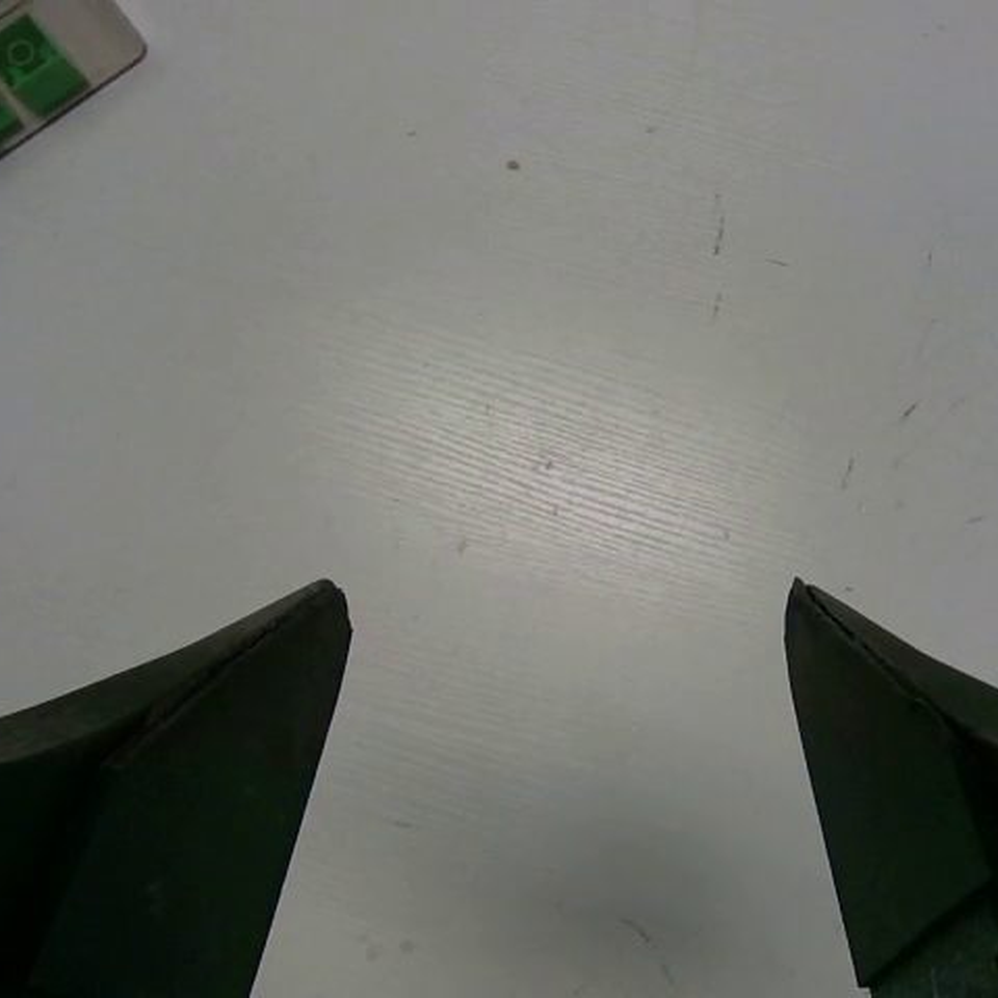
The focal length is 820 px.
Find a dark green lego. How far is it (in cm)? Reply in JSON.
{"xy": [32, 67], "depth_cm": 41.1}
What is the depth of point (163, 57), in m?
0.43
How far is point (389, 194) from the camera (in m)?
0.42
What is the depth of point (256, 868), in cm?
11.2
